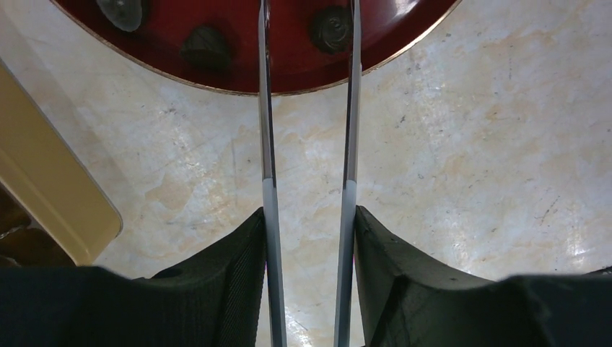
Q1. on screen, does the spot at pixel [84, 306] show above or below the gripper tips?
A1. Below.

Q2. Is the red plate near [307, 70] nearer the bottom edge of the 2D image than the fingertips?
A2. No.

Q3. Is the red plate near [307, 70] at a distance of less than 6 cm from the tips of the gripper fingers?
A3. No.

